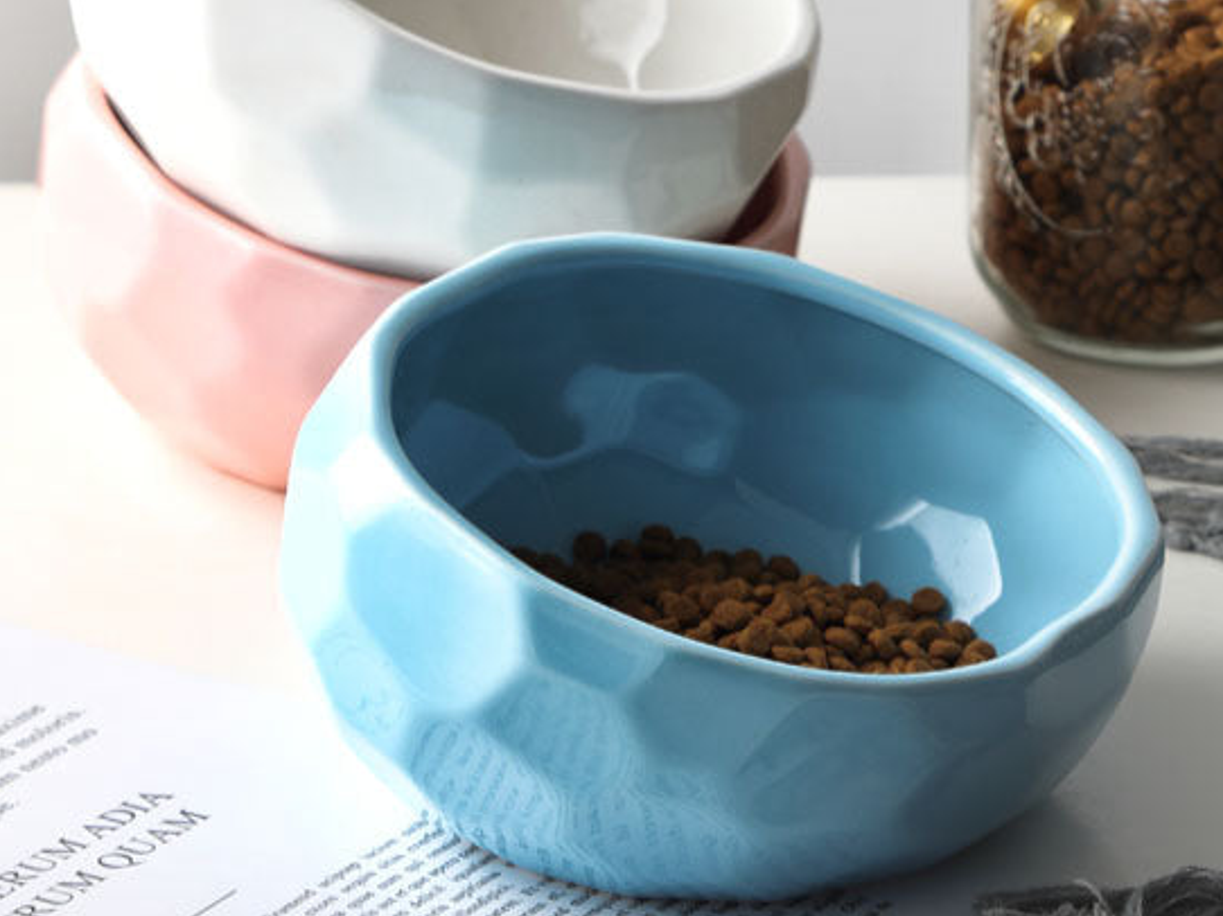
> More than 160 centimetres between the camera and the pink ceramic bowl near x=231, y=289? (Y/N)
N.
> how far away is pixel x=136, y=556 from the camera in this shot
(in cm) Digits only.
74.7
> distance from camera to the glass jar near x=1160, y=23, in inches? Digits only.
32.1
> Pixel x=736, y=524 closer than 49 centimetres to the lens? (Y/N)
N.
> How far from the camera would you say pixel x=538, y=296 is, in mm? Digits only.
707
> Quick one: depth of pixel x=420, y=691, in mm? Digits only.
620
